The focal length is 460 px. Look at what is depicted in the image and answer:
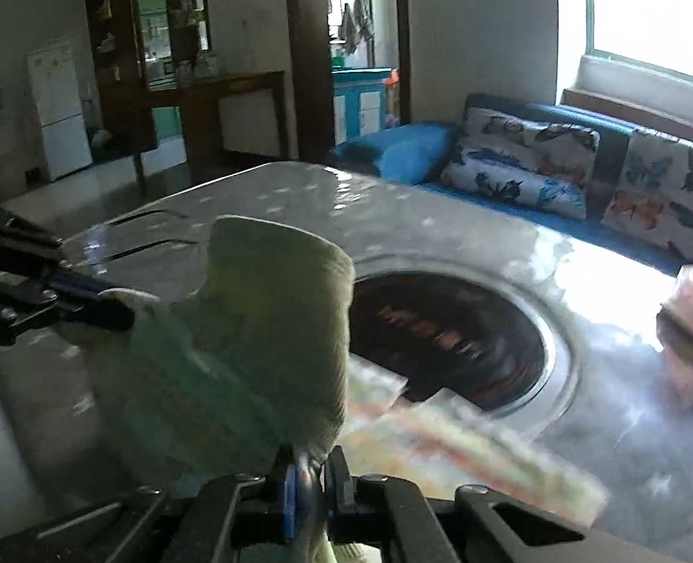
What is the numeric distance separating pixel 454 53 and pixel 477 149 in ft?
1.977

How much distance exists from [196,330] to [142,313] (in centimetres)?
4.6

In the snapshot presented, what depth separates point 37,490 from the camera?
10.07 inches

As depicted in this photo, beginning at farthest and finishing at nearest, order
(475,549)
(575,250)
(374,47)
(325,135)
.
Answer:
1. (374,47)
2. (325,135)
3. (575,250)
4. (475,549)

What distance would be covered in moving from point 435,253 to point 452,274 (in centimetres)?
5.7

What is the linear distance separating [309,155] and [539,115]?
1642 mm

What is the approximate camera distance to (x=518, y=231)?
24.98 inches

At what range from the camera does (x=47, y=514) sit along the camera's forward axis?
23.8 centimetres

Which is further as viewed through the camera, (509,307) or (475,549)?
(509,307)

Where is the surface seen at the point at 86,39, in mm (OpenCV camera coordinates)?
(-2690, -2754, 3856)

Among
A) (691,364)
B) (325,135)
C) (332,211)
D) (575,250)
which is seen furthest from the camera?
(325,135)

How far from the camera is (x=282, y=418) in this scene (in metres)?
0.135

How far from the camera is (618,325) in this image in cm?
43.2

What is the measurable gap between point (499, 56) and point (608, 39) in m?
0.902

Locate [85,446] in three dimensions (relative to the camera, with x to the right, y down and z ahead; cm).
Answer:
(-20.4, 12.4, 29.7)

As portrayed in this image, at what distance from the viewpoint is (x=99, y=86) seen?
4.103 meters

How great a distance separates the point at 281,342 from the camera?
0.140 metres

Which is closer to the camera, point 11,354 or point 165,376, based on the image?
point 165,376

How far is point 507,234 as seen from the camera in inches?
24.62

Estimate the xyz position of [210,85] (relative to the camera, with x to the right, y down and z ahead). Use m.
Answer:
(-0.846, -1.305, 2.689)

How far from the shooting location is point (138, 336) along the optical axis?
216 mm

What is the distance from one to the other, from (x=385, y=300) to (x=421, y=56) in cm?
207.7

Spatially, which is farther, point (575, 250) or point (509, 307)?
point (575, 250)
